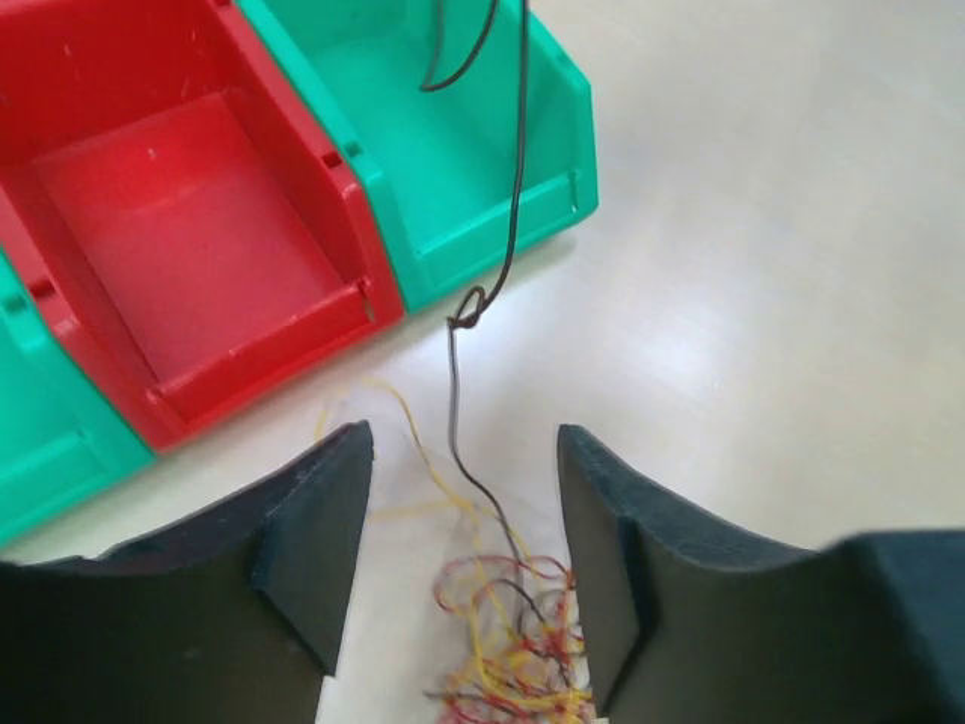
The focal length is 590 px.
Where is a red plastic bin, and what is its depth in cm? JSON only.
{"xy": [189, 233], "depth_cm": 29.2}
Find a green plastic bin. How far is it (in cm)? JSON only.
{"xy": [430, 154], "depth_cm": 33.3}
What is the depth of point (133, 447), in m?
0.228
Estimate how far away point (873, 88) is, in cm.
42.8
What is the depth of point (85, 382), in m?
0.207
